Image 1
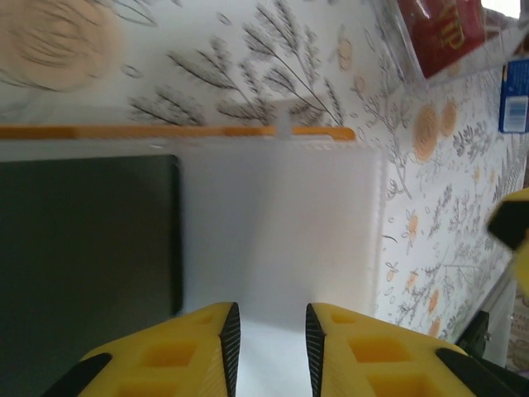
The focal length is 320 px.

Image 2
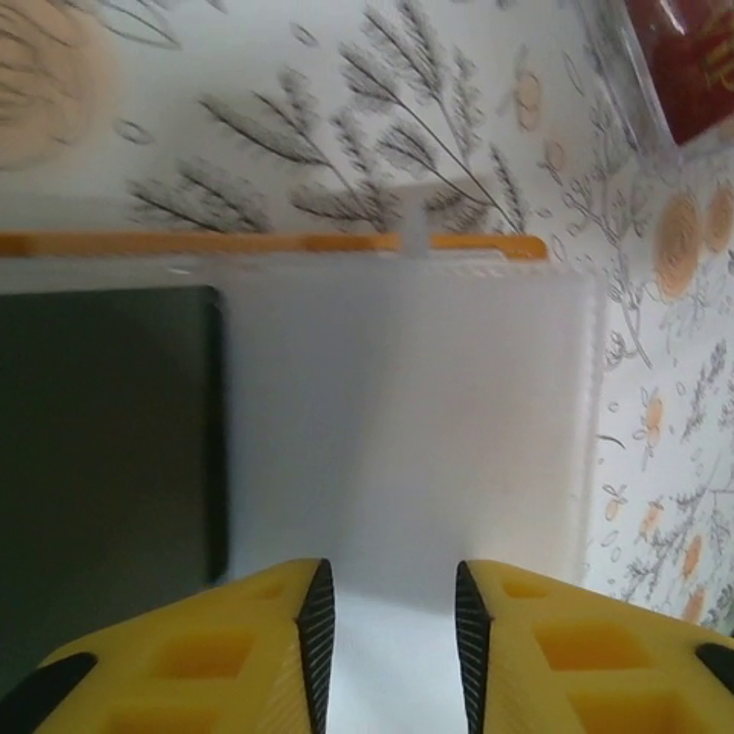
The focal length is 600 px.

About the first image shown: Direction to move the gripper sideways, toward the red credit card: right.
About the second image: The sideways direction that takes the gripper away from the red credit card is left.
